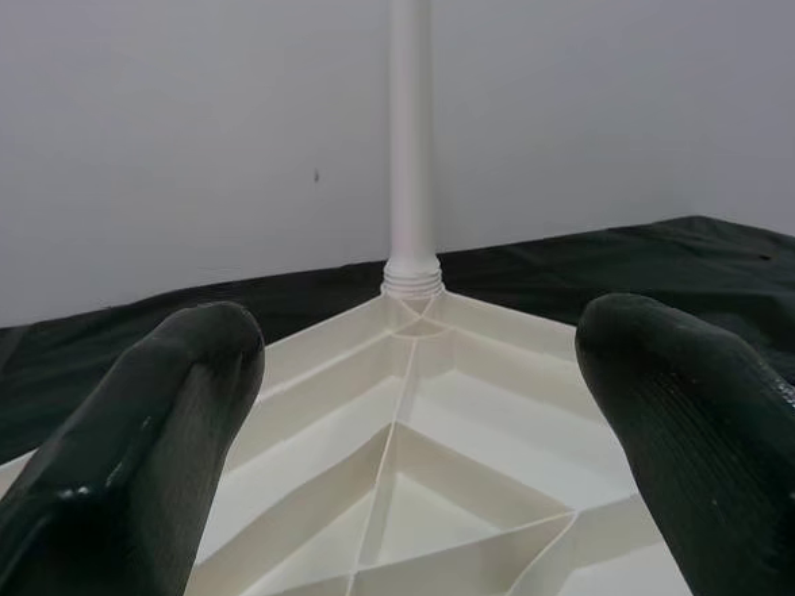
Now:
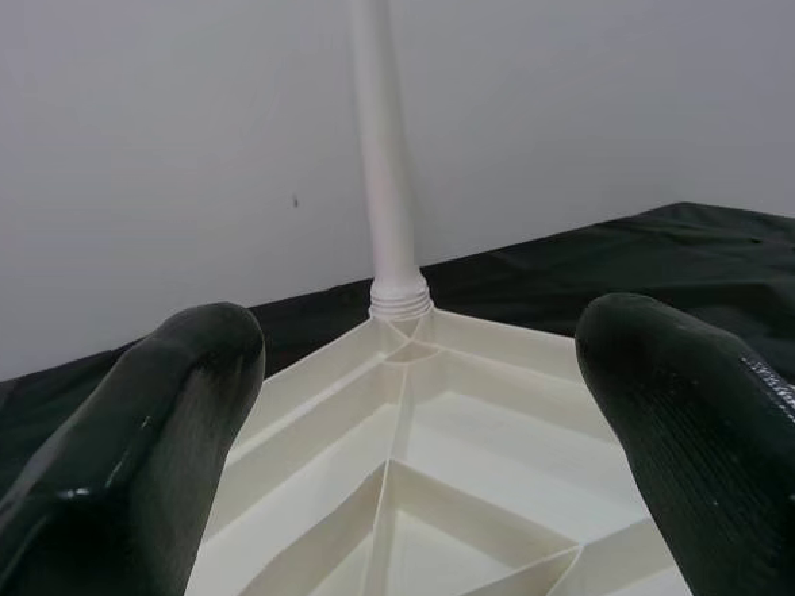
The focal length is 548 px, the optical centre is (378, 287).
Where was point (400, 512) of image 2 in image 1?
[400, 475]
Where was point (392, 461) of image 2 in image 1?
[398, 423]
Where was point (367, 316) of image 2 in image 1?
[378, 292]
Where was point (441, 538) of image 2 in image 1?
[440, 498]
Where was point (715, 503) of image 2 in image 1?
on the gripper
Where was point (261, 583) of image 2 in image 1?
[266, 520]
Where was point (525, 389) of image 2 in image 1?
[529, 372]
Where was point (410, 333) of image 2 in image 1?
[420, 310]
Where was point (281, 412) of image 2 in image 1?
[291, 371]
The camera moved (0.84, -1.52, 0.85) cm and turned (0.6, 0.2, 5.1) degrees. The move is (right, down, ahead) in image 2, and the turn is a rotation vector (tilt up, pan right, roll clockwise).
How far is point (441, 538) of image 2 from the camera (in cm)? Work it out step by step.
Same point in image 1: (440, 498)
Lens distortion: small
Corrected for the turn = (440, 498) rotated by (-0.6, -0.2, -5.1) degrees = (457, 498)
Shift in y = 498 − 538 = -40 px
Pixels from centre = 498 − 287 = 211 px
Depth = (focal length × move down − pixels from centre × move ahead) / shift = (548 × (-1.52) − 211 × 0.85) / (-40) = (-832.96 − 179.35) / (-40) = -1012.31 / (-40) = 25.3 cm
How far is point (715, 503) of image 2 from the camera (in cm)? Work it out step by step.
Same point in image 1: it moves with the camera, so can't triangulate
Depth by eye ≈ 6.5 cm
